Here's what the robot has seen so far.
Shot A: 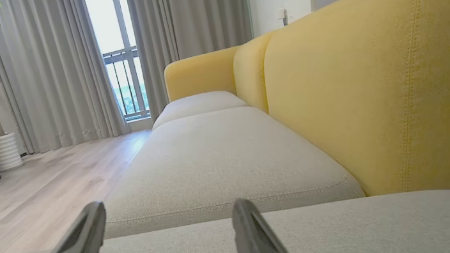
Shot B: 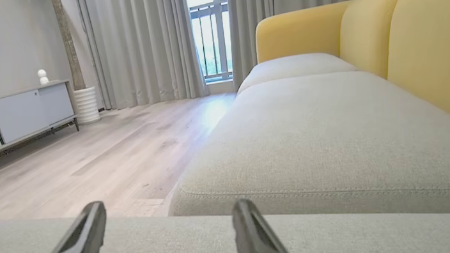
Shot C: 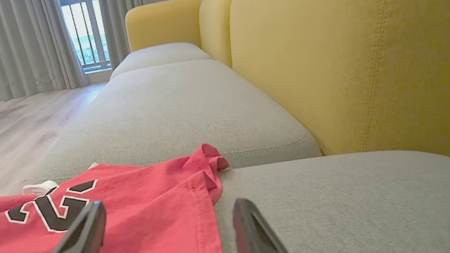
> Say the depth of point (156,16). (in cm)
263
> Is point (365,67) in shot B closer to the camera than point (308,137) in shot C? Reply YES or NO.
NO
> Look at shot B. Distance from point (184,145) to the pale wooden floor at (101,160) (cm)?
54
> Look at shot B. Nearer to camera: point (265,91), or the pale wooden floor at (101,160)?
point (265,91)
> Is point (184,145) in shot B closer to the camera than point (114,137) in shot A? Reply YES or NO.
YES
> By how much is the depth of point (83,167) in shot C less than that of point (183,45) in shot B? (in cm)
316
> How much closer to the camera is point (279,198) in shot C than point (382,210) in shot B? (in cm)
14
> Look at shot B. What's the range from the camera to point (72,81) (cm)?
333
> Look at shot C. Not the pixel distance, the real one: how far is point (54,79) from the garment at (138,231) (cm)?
369
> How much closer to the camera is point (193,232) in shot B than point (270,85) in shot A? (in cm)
122
